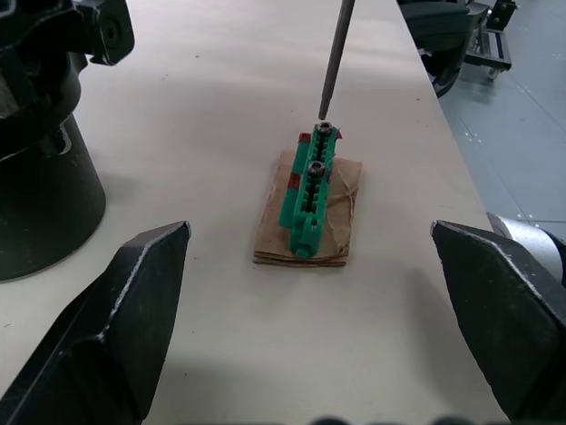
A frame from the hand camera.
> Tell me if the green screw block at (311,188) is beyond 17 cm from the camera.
no
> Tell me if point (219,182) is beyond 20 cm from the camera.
no
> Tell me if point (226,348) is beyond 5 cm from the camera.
yes
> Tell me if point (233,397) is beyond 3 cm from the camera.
yes
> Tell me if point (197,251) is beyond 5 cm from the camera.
yes
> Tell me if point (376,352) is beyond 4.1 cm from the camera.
yes
